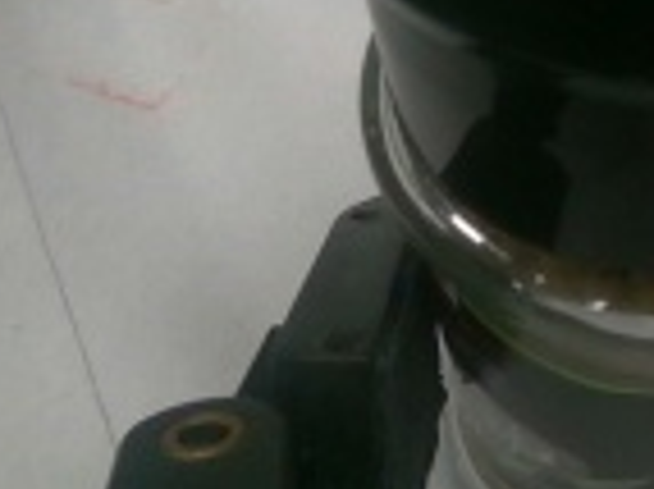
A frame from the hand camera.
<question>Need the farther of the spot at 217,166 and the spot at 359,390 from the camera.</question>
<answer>the spot at 217,166</answer>
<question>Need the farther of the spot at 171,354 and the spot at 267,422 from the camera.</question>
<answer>the spot at 171,354</answer>
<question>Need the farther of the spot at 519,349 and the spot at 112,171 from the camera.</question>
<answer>the spot at 112,171</answer>
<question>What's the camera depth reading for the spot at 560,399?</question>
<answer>approximately 67 millimetres</answer>
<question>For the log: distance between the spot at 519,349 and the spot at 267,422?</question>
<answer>approximately 18 millimetres</answer>
